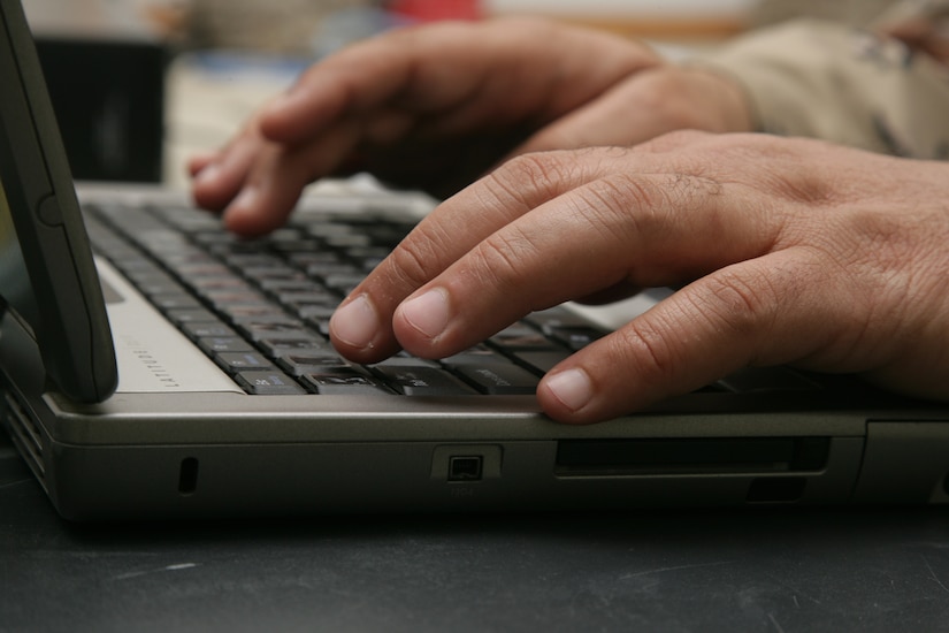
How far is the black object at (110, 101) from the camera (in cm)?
93.2
